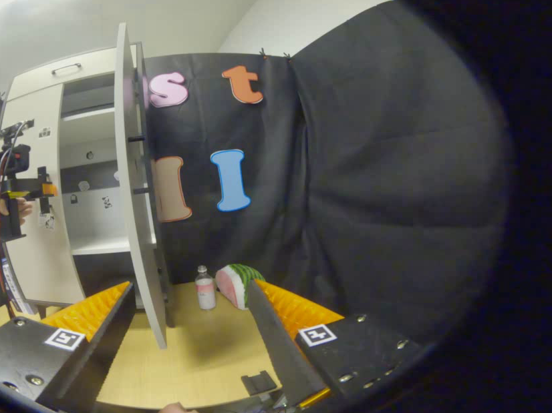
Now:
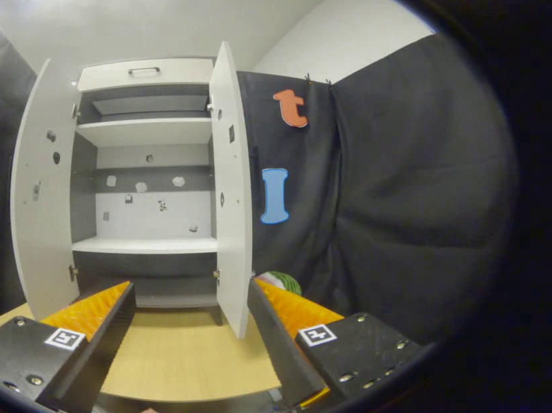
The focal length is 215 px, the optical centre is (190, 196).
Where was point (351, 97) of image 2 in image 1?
[312, 67]
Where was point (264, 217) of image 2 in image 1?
[221, 204]
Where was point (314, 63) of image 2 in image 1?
[276, 40]
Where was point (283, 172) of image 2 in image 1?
[238, 153]
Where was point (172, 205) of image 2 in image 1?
[116, 200]
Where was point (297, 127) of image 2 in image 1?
[251, 104]
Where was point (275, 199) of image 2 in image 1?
[232, 184]
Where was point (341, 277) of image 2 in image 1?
[322, 264]
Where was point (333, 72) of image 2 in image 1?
[292, 45]
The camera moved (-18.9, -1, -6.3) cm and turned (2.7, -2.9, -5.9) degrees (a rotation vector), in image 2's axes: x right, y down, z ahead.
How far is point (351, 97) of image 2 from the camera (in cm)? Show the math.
In image 1: (312, 67)
Lens distortion: too large to triangulate
Estimated depth ≈ 86.8 cm
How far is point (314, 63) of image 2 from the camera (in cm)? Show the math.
In image 1: (276, 40)
Lens distortion: too large to triangulate
Estimated depth ≈ 118.5 cm
